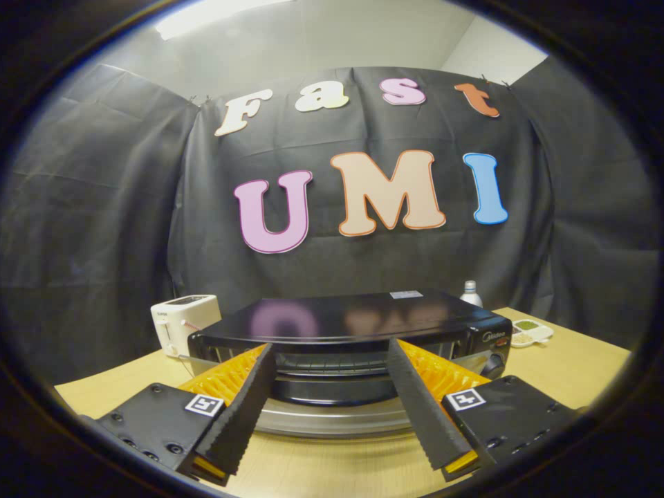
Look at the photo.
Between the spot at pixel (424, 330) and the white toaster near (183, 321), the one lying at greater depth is the white toaster near (183, 321).
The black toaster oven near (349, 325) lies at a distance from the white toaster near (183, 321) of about 41.6 centimeters.
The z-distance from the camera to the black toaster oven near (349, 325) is 21.7 centimeters.
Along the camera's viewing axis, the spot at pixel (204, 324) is 52.3 centimeters out.
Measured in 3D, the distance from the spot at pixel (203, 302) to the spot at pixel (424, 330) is 58.1 centimeters.
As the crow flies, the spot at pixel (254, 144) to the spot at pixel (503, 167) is 97.3 centimeters.
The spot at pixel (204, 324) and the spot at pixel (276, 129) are 82.8 centimeters apart.
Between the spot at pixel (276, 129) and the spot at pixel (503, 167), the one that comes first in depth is the spot at pixel (503, 167).
